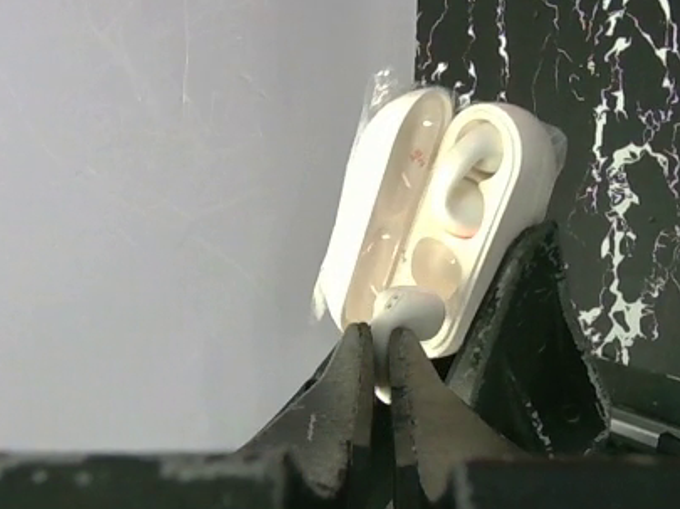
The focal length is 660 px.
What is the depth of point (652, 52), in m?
0.448
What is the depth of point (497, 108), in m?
0.147
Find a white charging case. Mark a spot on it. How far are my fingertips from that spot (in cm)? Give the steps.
Where the fingertips would meet: pixel (383, 345), depth ≈ 14.9 cm
White charging case: pixel (442, 183), depth ≈ 15.4 cm
Forward = object depth - fingertip depth = 15.4 - 14.9 = 0.5 cm
Right of the fingertips ≈ 1.4 cm
Down from the fingertips ≈ -3.7 cm
Total distance = sqrt(forward^2 + right^2 + down^2) = sqrt(0.5^2 + 1.4^2 + (-3.7)^2) = 4.0 cm
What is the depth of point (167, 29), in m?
0.543
